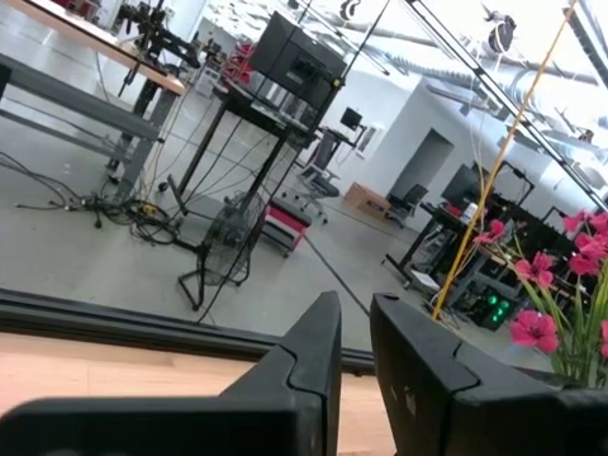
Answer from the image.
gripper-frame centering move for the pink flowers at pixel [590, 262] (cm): 26.1 to the right, 10.9 down
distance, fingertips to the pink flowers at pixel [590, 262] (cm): 39.1
